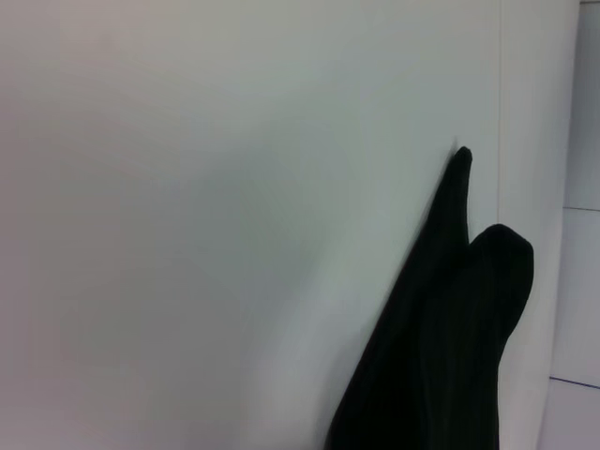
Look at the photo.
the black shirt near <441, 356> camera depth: 24.4 centimetres
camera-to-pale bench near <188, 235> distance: 11.1 centimetres
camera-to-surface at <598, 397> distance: 111.4 centimetres
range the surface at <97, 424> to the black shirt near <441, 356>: 17.8 centimetres
